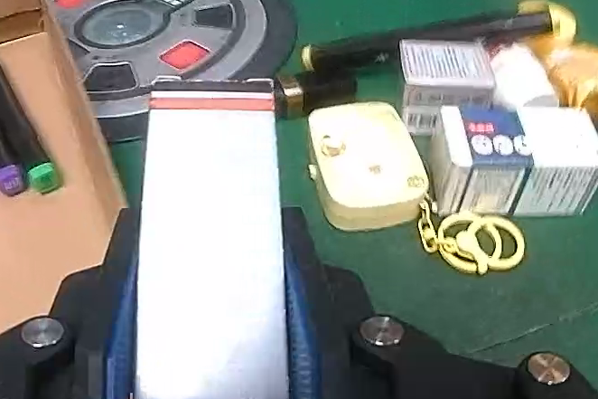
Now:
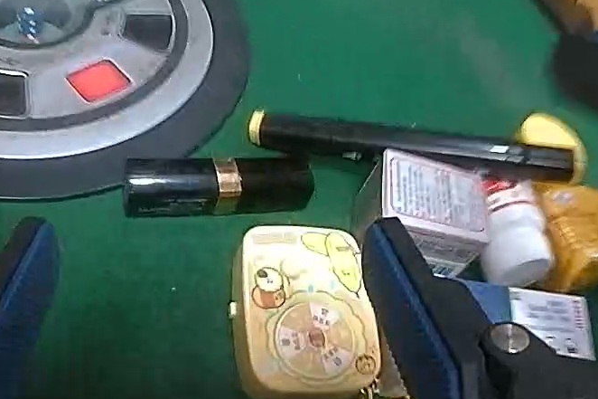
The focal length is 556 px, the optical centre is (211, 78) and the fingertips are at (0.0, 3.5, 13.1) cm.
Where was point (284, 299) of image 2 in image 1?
[346, 149]
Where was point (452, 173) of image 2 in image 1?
[456, 46]
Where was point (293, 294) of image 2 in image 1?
[352, 145]
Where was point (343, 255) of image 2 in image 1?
[387, 116]
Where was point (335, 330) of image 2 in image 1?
[389, 162]
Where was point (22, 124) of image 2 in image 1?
[135, 92]
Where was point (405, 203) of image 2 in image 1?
[421, 71]
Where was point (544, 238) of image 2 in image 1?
[548, 80]
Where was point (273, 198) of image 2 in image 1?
[329, 98]
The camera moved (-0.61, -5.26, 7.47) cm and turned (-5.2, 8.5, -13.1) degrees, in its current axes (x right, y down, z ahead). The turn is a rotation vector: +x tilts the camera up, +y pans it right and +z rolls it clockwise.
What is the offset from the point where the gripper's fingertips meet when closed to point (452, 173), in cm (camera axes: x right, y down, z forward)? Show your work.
Same point in image 1: (456, 46)
Lens distortion: large, but it mostly cancels out here
Without the rotation = (456, 46) rotated by (5.2, -8.5, 13.1) degrees = (371, 43)
Disparity in y = 43 − 173 = -130 px
Pixels from centre = 43 − 78 = -35 px
Depth = (focal length × move down − pixels from centre × move ahead) ÷ disparity = (556 × (-5.26) − (-35) × 7.47) ÷ (-130) = (-2924.56 − (-261.45)) ÷ (-130) = -2663.11 ÷ (-130) = 20.5 cm
Right of the camera ≈ 9.6 cm
Down from the camera ≈ 3.8 cm
From the fingertips = (right, down, depth) − fingertips = (9.6, 3.8, 20.5) − (0.0, 3.5, 13.1) = (9.6, 0.3, 7.4) cm
Would the fingertips close on that exact spot? no
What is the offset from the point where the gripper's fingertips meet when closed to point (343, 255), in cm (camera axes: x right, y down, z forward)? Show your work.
Same point in image 1: (387, 116)
Lens distortion: large, but it mostly cancels out here
Without the rotation = (387, 116) rotated by (5.2, -8.5, 13.1) degrees = (293, 94)
Disparity in y = 94 − 255 = -161 px
Pixels from centre = 94 − 78 = 16 px
Depth = (focal length × move down − pixels from centre × move ahead) ÷ disparity = (556 × (-5.26) − 16 × 7.47) ÷ (-161) = (-2924.56 − 119.52) ÷ (-161) = -3044.08 ÷ (-161) = 18.9 cm
Right of the camera ≈ 4.7 cm
Down from the camera ≈ 6.4 cm
From the fingertips = (right, down, depth) − fingertips = (4.7, 6.4, 18.9) − (0.0, 3.5, 13.1) = (4.7, 2.9, 5.8) cm
Would the fingertips close on that exact spot? no
